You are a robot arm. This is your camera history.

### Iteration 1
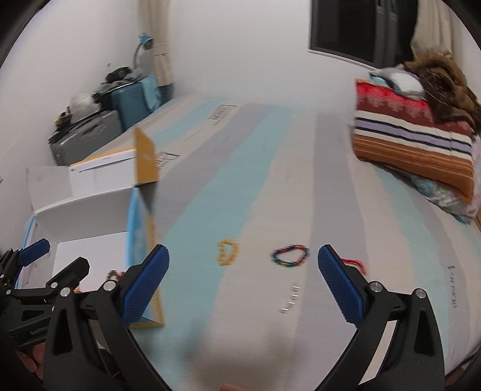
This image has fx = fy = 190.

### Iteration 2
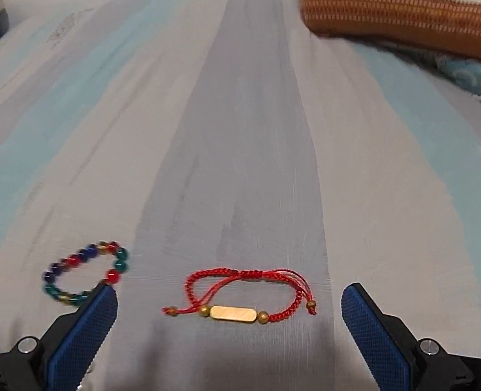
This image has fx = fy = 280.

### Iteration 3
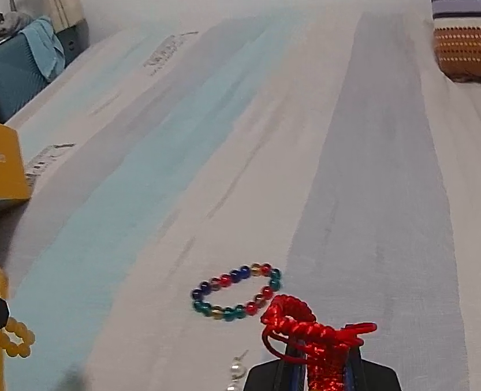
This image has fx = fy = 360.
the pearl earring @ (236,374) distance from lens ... 0.227 m
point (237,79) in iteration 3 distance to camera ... 0.709 m
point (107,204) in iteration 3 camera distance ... 0.439 m
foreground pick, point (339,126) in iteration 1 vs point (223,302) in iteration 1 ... point (223,302) in iteration 1
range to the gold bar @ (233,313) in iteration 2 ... 0.165 m
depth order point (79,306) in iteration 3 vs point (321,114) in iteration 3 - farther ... point (321,114) in iteration 3
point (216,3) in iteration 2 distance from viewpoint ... 0.626 m
